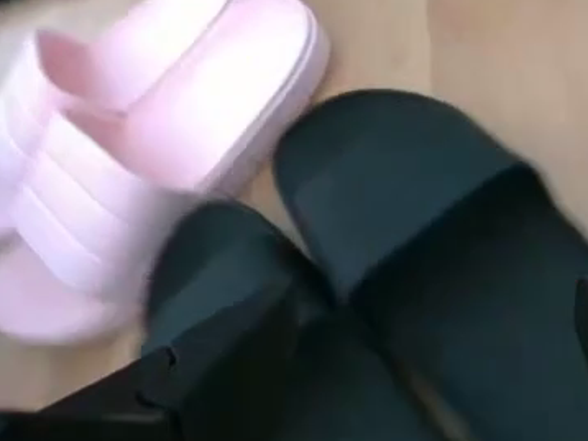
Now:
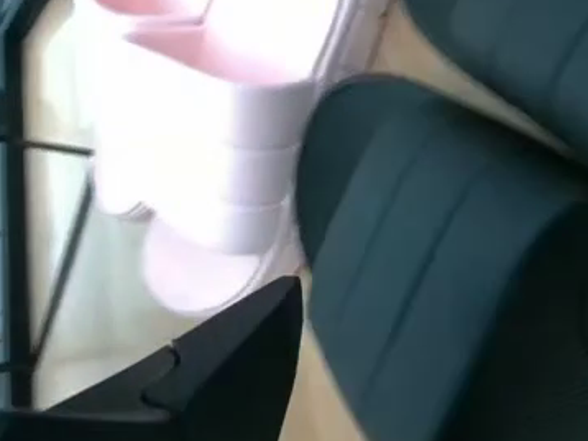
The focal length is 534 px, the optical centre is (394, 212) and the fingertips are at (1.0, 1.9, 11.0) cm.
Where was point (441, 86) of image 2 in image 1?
[280, 226]
